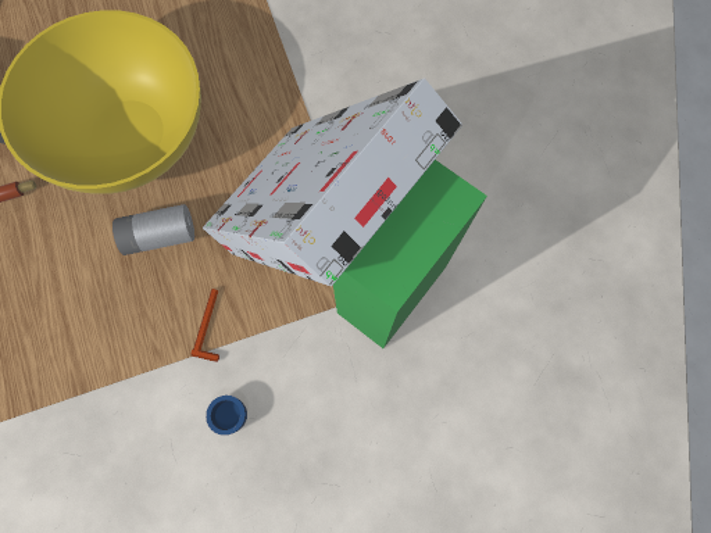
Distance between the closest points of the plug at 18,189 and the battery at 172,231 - 9 cm
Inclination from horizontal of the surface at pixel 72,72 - 55°
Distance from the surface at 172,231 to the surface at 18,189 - 16 cm
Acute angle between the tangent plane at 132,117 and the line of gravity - 90°
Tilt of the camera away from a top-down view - 15°
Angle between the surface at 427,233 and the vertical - 90°
